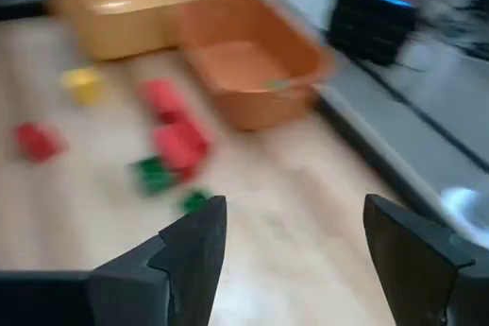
A guess about which side of the green block at (156,178) the red block at (38,141) is on turned out correct. Which side was guessed, right or left?
A. left
B. right
Answer: A.
To shift a zoomed-in viewing window from the green block at (156,178) over to the red block at (38,141), would the window move right or left?
A. left
B. right
Answer: A.
